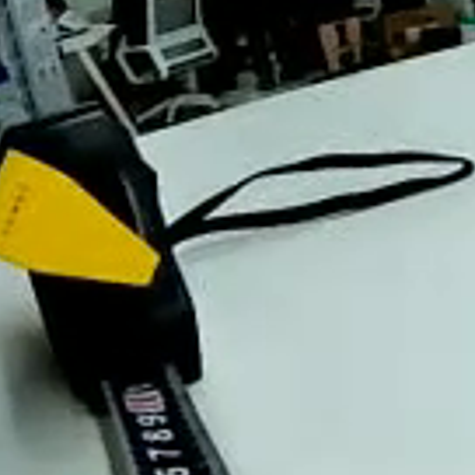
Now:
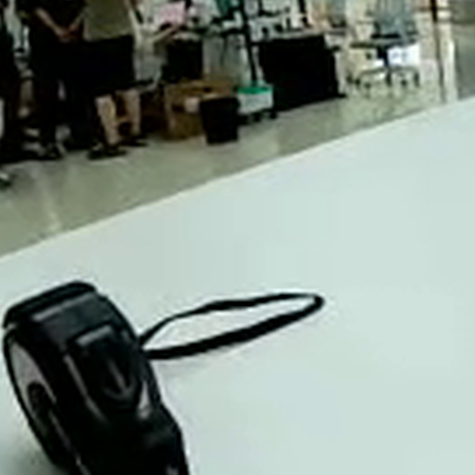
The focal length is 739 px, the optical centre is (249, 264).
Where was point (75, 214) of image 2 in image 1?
hidden
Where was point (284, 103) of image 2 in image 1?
out of view
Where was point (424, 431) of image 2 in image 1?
out of view
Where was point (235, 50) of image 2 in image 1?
out of view
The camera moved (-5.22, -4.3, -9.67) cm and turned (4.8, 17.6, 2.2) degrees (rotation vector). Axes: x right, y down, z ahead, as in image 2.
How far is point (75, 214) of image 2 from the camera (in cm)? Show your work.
Same point in image 1: hidden, so can't triangulate
Estimated depth ≈ 337.3 cm
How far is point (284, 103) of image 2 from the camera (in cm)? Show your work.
Same point in image 1: out of view, so can't triangulate
Estimated depth ≈ 468.5 cm
